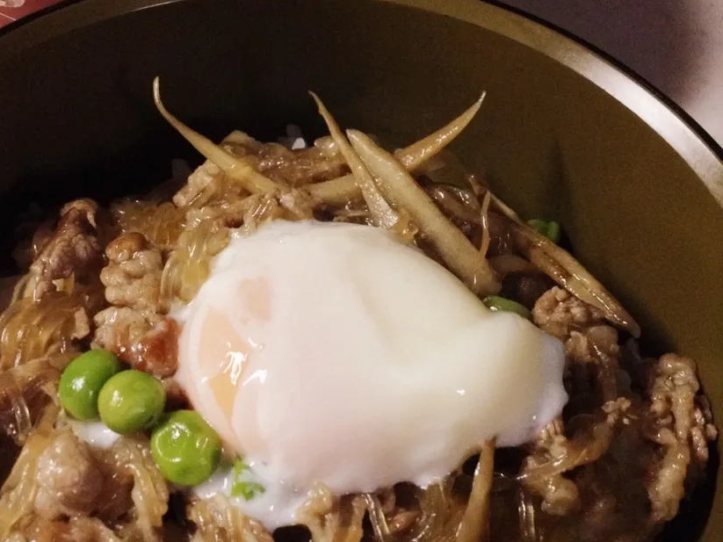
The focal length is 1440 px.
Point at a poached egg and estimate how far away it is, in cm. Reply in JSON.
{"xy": [354, 364], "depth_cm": 20.5}
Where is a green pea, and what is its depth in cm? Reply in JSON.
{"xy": [185, 449], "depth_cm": 20.7}
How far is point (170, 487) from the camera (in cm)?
21.1
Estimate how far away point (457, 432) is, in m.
0.20
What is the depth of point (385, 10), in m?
0.23
